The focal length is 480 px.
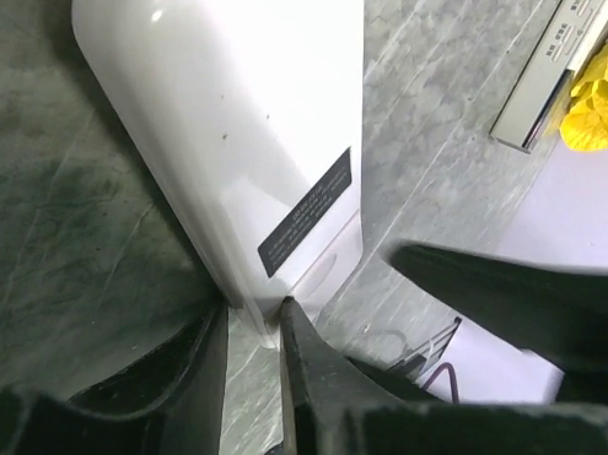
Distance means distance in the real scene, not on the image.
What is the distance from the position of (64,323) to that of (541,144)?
0.54 m

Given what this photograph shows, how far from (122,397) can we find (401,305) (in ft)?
1.02

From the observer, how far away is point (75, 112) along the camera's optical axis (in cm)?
8.1

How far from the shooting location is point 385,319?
34.5cm

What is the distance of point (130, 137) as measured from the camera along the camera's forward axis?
93mm

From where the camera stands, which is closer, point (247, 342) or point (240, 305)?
point (240, 305)

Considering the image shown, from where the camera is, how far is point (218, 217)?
0.10 m

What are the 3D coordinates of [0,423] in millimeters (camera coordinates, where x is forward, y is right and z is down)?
(31, -21, 13)

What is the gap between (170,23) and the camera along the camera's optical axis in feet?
0.22

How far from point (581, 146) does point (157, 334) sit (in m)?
0.61

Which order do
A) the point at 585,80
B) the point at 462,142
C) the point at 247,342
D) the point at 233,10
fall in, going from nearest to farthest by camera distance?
the point at 233,10 → the point at 247,342 → the point at 462,142 → the point at 585,80

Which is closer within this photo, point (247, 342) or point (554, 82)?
point (247, 342)

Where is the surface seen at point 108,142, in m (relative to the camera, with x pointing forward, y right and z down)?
(0.090, -0.037, -0.016)

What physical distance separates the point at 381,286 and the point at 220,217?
8.14 inches

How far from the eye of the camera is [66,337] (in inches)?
4.09

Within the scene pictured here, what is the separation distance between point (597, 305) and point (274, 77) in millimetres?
99

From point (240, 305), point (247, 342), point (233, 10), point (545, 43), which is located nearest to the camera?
point (233, 10)

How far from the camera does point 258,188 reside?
0.10 meters

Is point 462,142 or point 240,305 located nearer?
point 240,305

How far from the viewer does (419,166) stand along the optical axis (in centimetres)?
24.1

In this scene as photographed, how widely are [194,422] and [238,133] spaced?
2.01 inches

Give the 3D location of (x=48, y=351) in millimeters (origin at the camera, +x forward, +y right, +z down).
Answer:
(101, -56, 27)

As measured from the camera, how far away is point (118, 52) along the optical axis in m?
0.07
